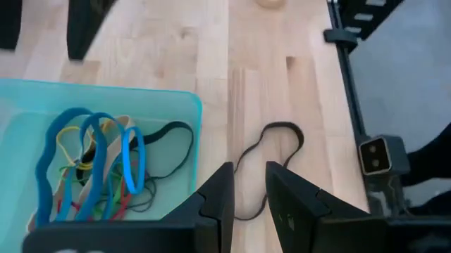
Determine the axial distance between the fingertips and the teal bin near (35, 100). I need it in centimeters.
17.0
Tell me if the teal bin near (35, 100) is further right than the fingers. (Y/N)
N
